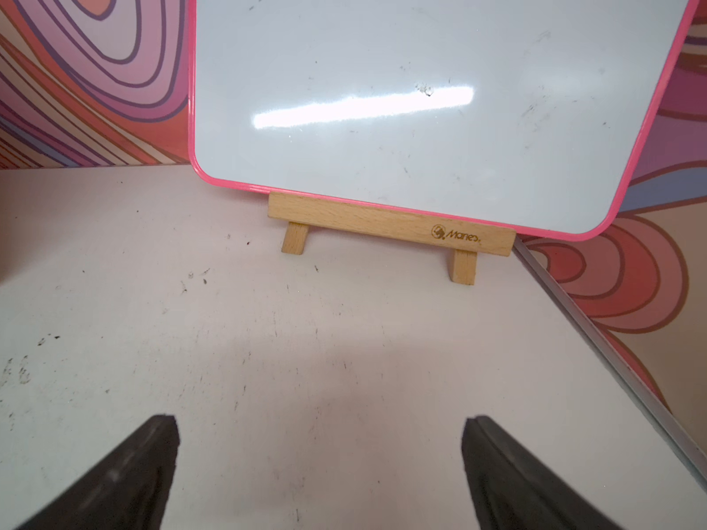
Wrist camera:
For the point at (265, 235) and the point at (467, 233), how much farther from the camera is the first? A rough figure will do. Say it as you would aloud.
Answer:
Five centimetres
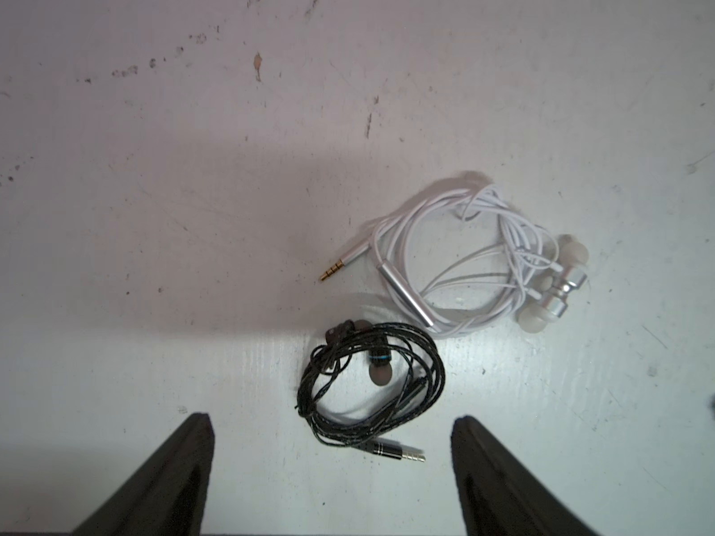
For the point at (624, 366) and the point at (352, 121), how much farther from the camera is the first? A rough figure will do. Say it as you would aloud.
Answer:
Three centimetres
